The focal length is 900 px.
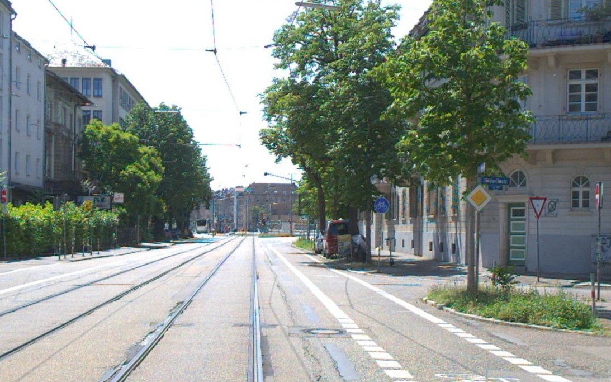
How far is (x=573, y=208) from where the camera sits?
33.3 m

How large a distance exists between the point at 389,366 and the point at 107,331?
4774 mm

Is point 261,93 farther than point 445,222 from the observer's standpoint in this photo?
Yes

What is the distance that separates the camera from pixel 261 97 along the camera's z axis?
155ft

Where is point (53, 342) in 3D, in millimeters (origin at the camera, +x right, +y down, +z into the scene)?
(-3442, 1962, 12126)

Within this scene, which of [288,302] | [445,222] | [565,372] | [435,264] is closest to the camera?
[565,372]

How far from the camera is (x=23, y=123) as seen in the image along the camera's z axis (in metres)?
65.5

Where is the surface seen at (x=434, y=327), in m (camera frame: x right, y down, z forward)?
(2.14, 2.15, 14.95)

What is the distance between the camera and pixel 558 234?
110 feet

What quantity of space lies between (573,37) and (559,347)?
73.1 feet

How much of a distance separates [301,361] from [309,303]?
8.03 meters

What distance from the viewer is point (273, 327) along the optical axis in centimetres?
1454

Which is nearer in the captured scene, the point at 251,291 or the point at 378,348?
the point at 378,348

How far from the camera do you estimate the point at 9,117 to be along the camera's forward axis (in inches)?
2413

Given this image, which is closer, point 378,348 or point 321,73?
point 378,348

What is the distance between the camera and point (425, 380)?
946 cm

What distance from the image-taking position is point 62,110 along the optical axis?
260ft

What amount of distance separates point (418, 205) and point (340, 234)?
7.86m

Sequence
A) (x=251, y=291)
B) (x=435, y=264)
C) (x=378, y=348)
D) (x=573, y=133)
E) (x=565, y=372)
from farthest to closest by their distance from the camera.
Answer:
(x=435, y=264) → (x=573, y=133) → (x=251, y=291) → (x=378, y=348) → (x=565, y=372)

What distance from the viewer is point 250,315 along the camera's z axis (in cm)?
1629

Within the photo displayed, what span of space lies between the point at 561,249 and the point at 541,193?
82.8 inches

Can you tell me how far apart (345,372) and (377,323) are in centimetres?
532

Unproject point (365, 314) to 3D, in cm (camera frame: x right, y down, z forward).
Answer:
(111, 218, 1678)
